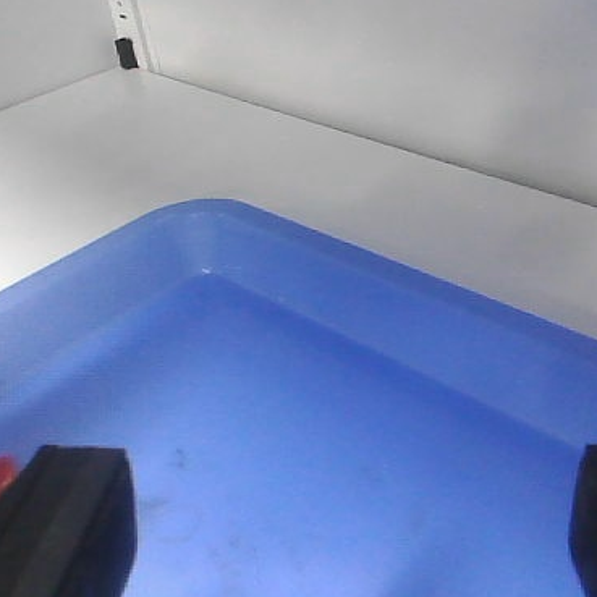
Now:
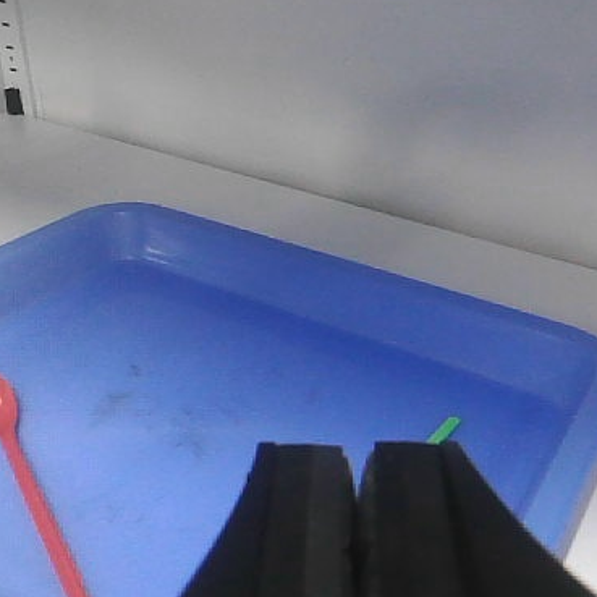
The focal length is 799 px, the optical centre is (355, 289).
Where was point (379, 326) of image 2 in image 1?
[523, 401]
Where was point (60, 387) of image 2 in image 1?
hidden
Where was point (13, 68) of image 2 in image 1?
[122, 15]
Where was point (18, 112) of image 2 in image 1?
[132, 65]
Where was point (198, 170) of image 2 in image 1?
[317, 137]
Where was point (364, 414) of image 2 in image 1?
[489, 566]
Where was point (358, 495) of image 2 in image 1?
on the gripper
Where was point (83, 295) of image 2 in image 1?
[143, 330]
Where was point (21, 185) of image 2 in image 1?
[113, 163]
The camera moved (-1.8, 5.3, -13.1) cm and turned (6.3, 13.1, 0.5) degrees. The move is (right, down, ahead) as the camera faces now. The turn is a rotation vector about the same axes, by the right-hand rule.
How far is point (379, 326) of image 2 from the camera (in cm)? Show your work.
Match in image 1: (523, 401)
Lens distortion: small
Without the rotation = (523, 401) rotated by (-6.3, -13.1, -0.5) degrees = (341, 489)
Shift in y = 489 - 326 = 163 px
Pixels from centre = 489 - 289 = 200 px
Depth = (focal length * move down - pixels from centre * move ahead) / shift = (799 * 5.3 - 200 * (-13.1)) / 163 = (4234.7 - (-2620)) / 163 = 6854.7 / 163 = 42.1 cm
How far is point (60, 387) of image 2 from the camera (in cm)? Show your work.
Match in image 1: hidden, so can't triangulate
Depth by eye ~ 37.7 cm
